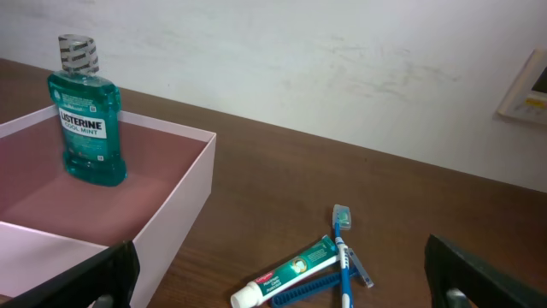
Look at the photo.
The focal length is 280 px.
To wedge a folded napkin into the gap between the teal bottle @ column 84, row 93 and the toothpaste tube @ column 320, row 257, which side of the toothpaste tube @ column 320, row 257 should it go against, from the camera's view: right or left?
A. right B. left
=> B
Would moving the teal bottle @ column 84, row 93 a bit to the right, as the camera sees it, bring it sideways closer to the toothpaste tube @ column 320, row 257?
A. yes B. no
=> A
